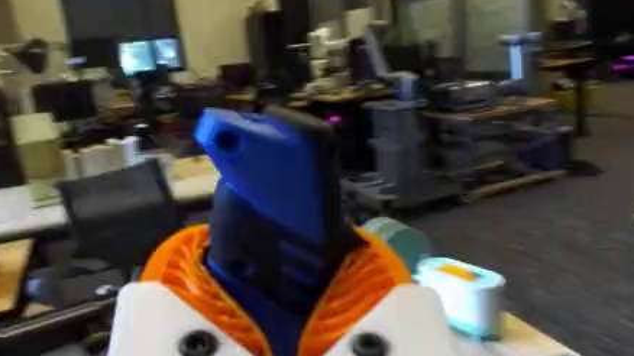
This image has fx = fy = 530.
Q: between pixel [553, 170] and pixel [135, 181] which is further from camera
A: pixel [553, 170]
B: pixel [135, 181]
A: A: pixel [553, 170]
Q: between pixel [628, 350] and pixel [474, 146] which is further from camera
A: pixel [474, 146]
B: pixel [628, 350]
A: A: pixel [474, 146]
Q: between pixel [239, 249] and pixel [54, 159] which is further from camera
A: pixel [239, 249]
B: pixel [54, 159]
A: B: pixel [54, 159]
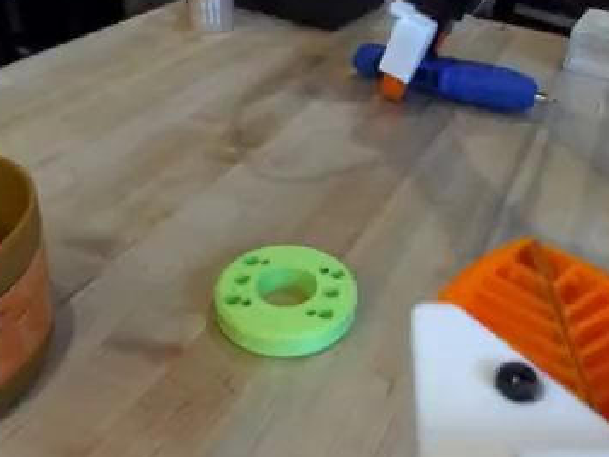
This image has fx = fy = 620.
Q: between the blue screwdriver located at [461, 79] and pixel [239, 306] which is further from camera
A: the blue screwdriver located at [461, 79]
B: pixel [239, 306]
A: A: the blue screwdriver located at [461, 79]
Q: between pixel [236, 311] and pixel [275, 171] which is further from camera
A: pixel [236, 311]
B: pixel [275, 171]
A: B: pixel [275, 171]
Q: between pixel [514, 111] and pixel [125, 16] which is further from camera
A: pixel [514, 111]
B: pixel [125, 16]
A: B: pixel [125, 16]
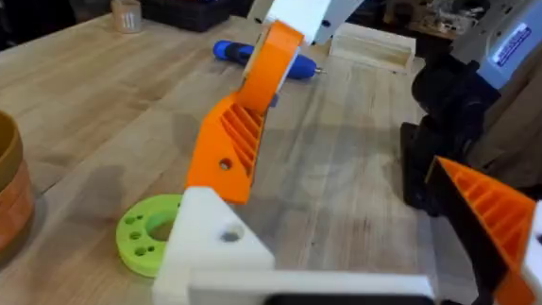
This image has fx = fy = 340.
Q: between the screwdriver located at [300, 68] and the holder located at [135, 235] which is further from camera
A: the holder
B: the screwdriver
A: B: the screwdriver
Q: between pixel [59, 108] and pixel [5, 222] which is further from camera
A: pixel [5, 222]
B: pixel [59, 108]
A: B: pixel [59, 108]
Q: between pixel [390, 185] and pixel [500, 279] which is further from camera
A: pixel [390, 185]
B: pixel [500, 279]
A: A: pixel [390, 185]
